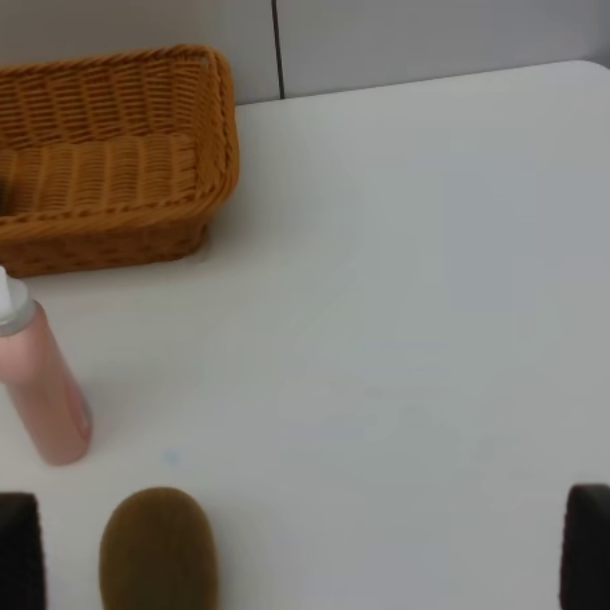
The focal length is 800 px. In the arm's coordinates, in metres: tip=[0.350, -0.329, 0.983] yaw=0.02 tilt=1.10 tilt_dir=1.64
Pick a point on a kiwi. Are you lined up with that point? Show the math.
Kiwi: at (158, 561)
Spot straight below the gripper: below the image
Offset right in the image ~ -0.082 m
Offset up in the image ~ 0.103 m
Image right, in the arm's axes = (cos(yaw), sin(yaw)) = (cos(0.02), sin(0.02)) = (1.000, 0.020)
Image up, in the arm's axes = (-sin(yaw), cos(yaw)) = (-0.020, 1.000)
Move = offset right * image right + offset up * image up = -0.082 * (1.000, 0.020) + 0.103 * (-0.020, 1.000) = (-0.084, 0.101) m
Target = tip + move = (0.350, -0.329) + (-0.084, 0.101) = (0.266, -0.228) m
Length of the move = sqrt((-0.084)**2 + 0.101**2) = 0.131 m
Lined up (within 0.02 m)? 0.131 >= 0.02, so no
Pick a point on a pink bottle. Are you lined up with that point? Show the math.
Pink bottle: at (39, 381)
Spot straight below the gripper: below the image
Offset right in the image ~ -0.138 m
Offset up in the image ~ 0.180 m
Image right, in the arm's axes = (cos(yaw), sin(yaw)) = (cos(0.02), sin(0.02)) = (1.000, 0.020)
Image up, in the arm's axes = (-sin(yaw), cos(yaw)) = (-0.020, 1.000)
Move = offset right * image right + offset up * image up = -0.138 * (1.000, 0.020) + 0.180 * (-0.020, 1.000) = (-0.142, 0.177) m
Target = tip + move = (0.350, -0.329) + (-0.142, 0.177) = (0.208, -0.152) m
Length of the move = sqrt((-0.142)**2 + 0.177**2) = 0.227 m
Lined up (within 0.02 m)? 0.227 >= 0.02, so no
